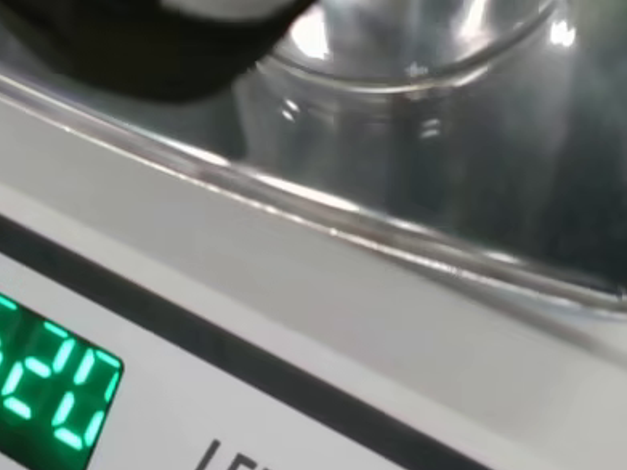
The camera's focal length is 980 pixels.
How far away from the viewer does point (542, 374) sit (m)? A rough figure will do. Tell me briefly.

Around 0.15 m.

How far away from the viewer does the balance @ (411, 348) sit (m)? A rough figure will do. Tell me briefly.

Around 0.16 m.

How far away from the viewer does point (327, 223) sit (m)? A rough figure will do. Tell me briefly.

Around 0.16 m.

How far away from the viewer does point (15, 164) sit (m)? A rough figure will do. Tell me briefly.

Around 0.18 m.

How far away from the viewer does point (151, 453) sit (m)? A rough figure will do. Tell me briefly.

Around 0.16 m.

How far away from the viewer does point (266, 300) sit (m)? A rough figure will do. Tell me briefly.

Around 0.16 m.

